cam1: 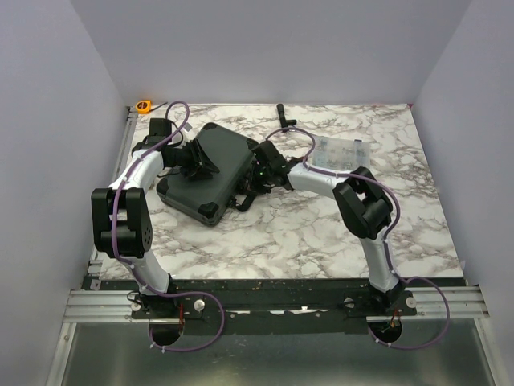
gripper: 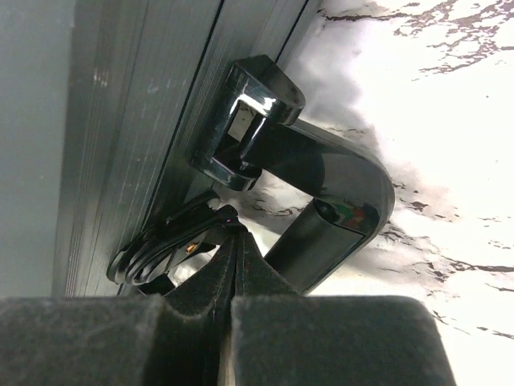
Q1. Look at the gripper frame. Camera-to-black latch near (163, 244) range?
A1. 0.115 m

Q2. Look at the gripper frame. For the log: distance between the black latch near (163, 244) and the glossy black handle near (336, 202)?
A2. 0.061 m

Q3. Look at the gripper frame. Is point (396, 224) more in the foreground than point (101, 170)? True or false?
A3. false

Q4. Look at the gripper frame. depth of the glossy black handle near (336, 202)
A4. 0.107 m

